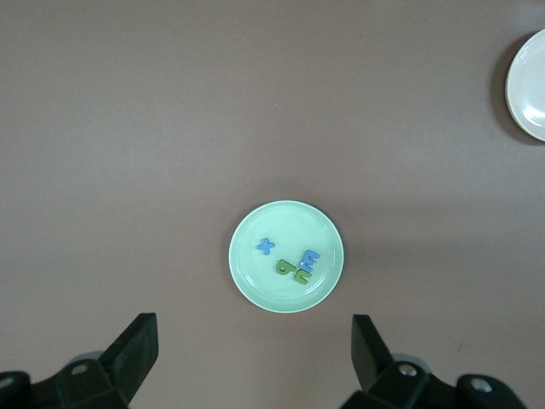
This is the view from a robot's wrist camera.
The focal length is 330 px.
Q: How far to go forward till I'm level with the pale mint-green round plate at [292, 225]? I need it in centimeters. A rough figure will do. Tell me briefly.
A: 43cm.
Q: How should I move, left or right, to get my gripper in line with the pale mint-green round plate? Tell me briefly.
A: Pretty sure it's right.
